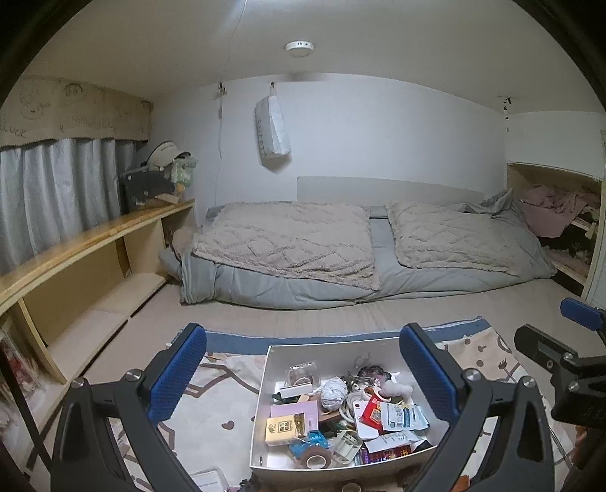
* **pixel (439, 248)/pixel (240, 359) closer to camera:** pixel (240, 359)
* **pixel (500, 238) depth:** 835 millimetres
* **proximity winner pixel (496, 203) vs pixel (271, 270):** pixel (271, 270)
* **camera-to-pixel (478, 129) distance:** 931 millimetres
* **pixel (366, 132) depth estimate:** 1004 millimetres
